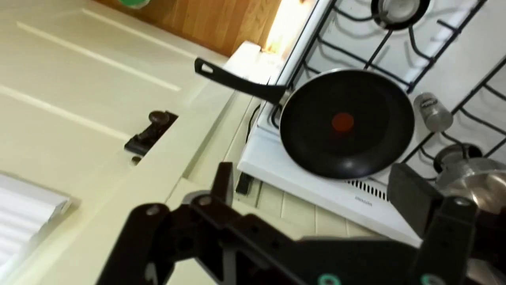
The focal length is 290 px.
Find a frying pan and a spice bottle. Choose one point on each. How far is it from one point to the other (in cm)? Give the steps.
Frying pan: at (355, 134), depth ≈ 62.5 cm
Spice bottle: at (433, 113), depth ≈ 53.6 cm
Gap across the image ≈ 11.9 cm
Depth gap = 62.5 − 53.6 = 8.9 cm
Total distance = √(gap across the image² + depth gap²) = √(11.9² + 8.9²) = 14.9 cm
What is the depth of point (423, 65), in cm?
58.8
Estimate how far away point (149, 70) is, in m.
1.133
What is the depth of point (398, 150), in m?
0.595
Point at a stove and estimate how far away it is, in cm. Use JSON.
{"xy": [467, 67], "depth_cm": 57.1}
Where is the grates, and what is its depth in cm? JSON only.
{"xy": [433, 59], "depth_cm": 57.5}
